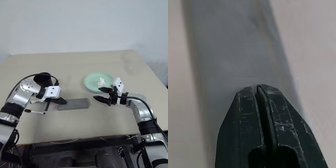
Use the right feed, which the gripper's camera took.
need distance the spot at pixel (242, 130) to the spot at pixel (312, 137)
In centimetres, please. 2.2 centimetres.
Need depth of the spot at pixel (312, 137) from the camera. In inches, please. 2.6 inches.
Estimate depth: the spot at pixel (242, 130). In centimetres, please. 6.5 centimetres.
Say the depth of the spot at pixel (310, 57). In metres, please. 0.140 metres.
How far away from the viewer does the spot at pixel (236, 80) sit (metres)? 0.108 metres.
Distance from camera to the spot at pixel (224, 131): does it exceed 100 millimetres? No.
